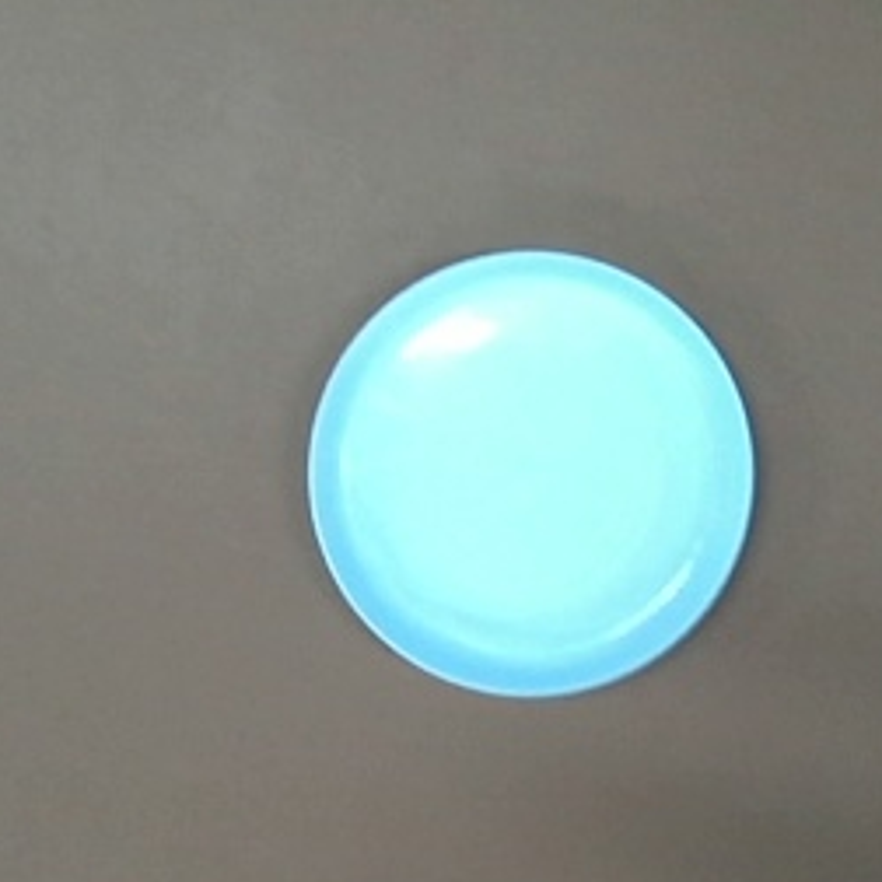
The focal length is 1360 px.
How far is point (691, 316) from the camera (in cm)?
57.6
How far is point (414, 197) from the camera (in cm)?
58.1
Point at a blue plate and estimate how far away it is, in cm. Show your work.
Location: (530, 474)
Edge pixels: (309, 476), (754, 476)
Span in the image = 754 - 309 = 445 px
True span: about 18.9 cm
Distance = focal length * true span / span in the image = 1360 * 18.9 / 445 = 57.8 cm
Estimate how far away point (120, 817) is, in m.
0.629
